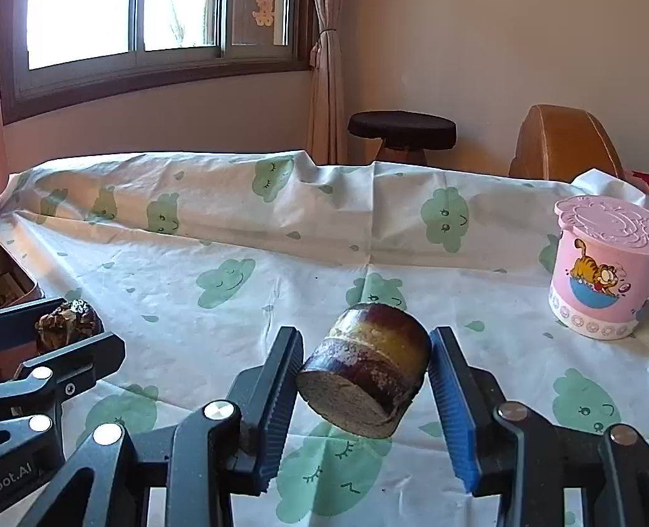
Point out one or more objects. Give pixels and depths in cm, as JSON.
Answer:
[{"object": "pink lidded cup", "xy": [609, 269], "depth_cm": 20.4}]

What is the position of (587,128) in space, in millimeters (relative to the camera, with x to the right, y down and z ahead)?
(872, -441, 1003)

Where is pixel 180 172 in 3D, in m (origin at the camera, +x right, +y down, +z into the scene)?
(-0.162, -0.098, 0.397)

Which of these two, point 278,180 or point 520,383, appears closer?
point 520,383

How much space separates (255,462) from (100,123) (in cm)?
146.8

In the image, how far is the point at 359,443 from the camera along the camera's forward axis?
0.569ft

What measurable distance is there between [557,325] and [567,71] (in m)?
2.194

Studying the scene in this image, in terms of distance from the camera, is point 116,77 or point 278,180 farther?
point 116,77

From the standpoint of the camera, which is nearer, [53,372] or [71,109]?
[53,372]

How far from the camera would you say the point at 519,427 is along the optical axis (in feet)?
0.223

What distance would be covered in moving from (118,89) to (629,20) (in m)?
2.607

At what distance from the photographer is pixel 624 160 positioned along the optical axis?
171.0cm

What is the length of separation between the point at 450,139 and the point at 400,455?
1949mm

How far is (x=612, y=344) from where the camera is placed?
0.728 ft

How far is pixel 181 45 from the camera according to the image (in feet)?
4.844

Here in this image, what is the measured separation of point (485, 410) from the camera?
0.076m

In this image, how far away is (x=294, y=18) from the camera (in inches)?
76.35

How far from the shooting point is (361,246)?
338mm
